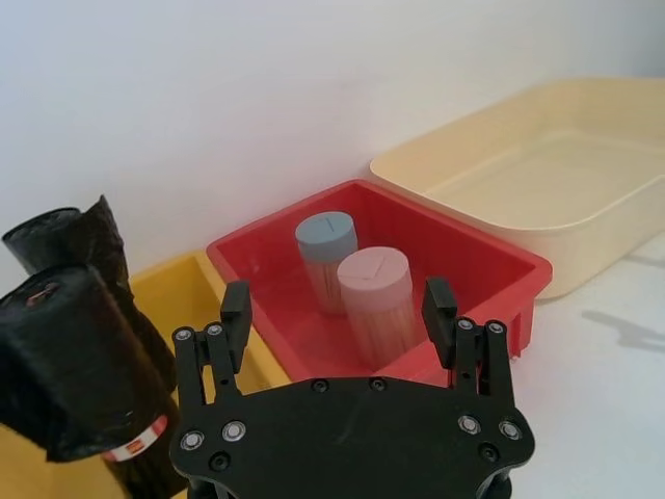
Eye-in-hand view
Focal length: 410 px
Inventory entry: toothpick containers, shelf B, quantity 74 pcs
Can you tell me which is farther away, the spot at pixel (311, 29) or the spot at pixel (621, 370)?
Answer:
the spot at pixel (311, 29)
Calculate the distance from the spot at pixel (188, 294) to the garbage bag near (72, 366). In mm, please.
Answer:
229 millimetres
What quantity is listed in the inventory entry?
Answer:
74 pcs
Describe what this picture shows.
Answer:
A black two-fingered gripper is positioned in front of a yellow bin with rolls of black plastic, a red bin with two capped containers, and an empty cream bin, all beside a white wall.
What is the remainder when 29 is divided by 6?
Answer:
The remainder is 5, because 6 times 4 is 24 and 29 minus 24 is 5.
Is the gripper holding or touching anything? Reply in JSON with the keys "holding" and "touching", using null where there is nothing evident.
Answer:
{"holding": null, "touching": null}
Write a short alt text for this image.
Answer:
A robot gripper with open fingers in front of yellow, red and cream plastic bins.
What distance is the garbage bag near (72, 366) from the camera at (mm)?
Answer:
169 millimetres
